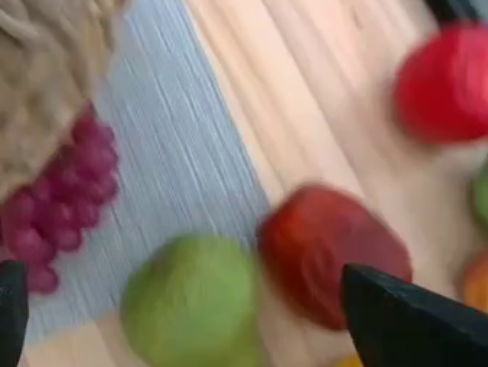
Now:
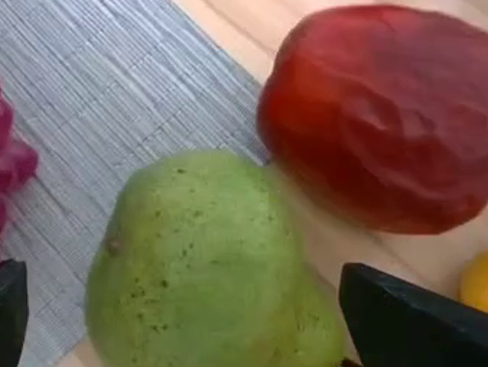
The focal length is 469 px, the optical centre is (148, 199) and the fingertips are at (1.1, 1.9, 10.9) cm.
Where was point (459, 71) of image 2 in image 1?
[371, 253]
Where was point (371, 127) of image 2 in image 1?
[317, 265]
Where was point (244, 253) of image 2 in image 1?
[227, 304]
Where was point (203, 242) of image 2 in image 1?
[208, 289]
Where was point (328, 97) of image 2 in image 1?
[302, 239]
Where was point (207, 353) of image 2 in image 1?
[189, 345]
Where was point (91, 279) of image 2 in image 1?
[131, 282]
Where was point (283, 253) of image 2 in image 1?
[247, 312]
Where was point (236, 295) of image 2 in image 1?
[215, 323]
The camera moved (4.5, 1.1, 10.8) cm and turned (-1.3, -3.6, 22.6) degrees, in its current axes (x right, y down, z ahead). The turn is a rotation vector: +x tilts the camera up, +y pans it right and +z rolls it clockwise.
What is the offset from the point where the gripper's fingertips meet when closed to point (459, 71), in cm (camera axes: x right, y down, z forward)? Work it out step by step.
Same point in image 1: (371, 253)
Lens distortion: small
With the camera's turn undone = (371, 253) rotated by (1.3, 3.6, -22.6) degrees = (409, 146)
Disparity in y = 146 - 71 = 75 px
Pixels from centre = 146 - 199 = -53 px
Depth = (focal length * move down - pixels from centre * move ahead) / disparity = (469 * 1.1 - (-53) * 10.8) / 75 = (515.9 - (-572.4)) / 75 = 1088.3 / 75 = 14.5 cm
Right of the camera ≈ 9.8 cm
Down from the camera ≈ -4.0 cm
Offset = (right, down, depth) - fingertips = (9.8, -4.0, 14.5) - (1.1, 1.9, 10.9) = (8.7, -5.9, 3.6) cm
Between the fingers? no
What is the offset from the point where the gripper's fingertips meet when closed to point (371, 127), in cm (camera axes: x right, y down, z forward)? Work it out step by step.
Same point in image 1: (317, 265)
Lens distortion: small
With the camera's turn undone = (317, 265) rotated by (1.3, 3.6, -22.6) degrees = (361, 179)
Disparity in y = 179 - 127 = 52 px
Pixels from centre = 179 - 199 = -20 px
Depth = (focal length * move down - pixels from centre * move ahead) / disparity = (469 * 1.1 - (-20) * 10.8) / 52 = (515.9 - (-216)) / 52 = 731.9 / 52 = 14.1 cm
Right of the camera = (x - centre x) * depth / focal length = (371 - 148) * 14.1 / 469 = 6.7 cm
Down from the camera = (y - centre y) * depth / focal length = (127 - 199) * 14.1 / 469 = -2.2 cm
Offset = (right, down, depth) - fingertips = (6.7, -2.2, 14.1) - (1.1, 1.9, 10.9) = (5.6, -4.1, 3.2) cm
Between the fingers? no
